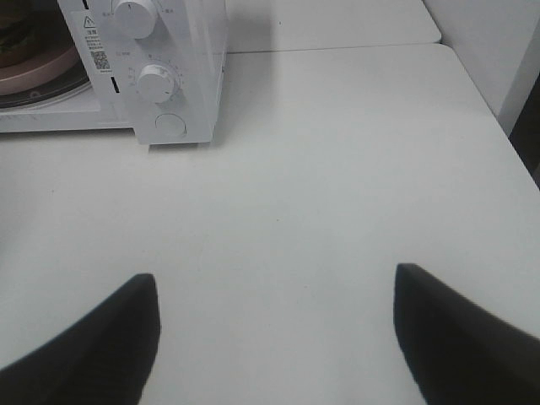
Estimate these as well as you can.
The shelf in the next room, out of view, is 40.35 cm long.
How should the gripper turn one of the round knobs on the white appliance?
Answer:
Grip the knob gently around its rim and rotate it slowly without pushing the appliance.
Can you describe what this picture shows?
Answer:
Two dark gripper fingers reach over a mostly empty white surface, with a white appliance with round knobs at the top left.
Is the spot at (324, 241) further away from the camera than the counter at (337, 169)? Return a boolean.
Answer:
false
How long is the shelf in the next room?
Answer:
40.35 cm
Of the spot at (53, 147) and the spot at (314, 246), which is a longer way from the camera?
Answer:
the spot at (53, 147)
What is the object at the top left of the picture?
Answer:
A white appliance with dials
